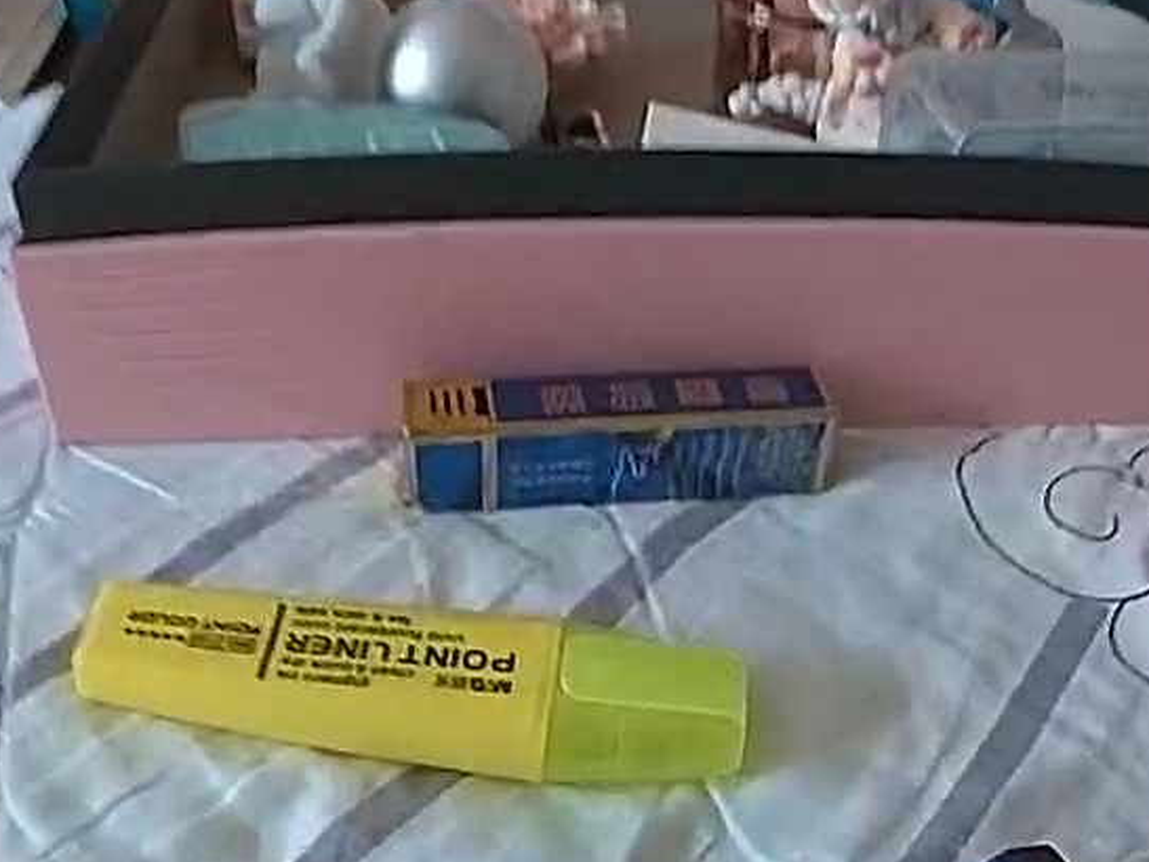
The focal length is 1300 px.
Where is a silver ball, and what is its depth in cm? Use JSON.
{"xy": [457, 45], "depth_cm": 29.2}
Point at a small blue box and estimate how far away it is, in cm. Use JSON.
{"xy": [632, 434], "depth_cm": 22.7}
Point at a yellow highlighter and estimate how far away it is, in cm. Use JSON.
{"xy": [445, 690], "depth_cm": 18.9}
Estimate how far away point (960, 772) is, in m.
0.19
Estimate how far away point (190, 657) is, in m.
0.20
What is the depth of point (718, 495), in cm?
23.7
